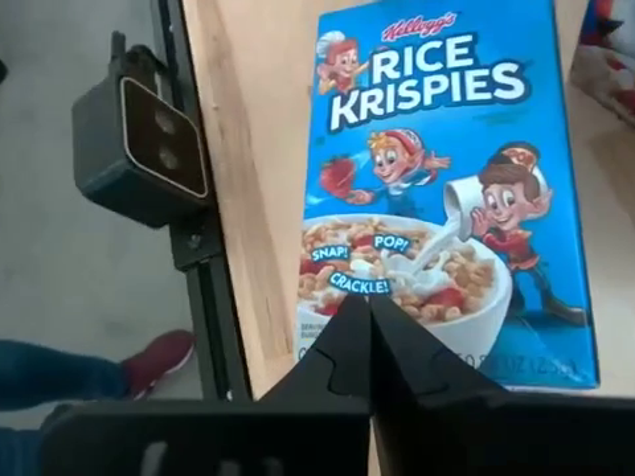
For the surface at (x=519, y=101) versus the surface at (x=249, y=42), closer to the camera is the surface at (x=519, y=101).
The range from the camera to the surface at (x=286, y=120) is 190 millimetres.
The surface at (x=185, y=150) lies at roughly 183 millimetres from the camera.
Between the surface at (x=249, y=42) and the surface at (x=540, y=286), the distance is 180 millimetres.
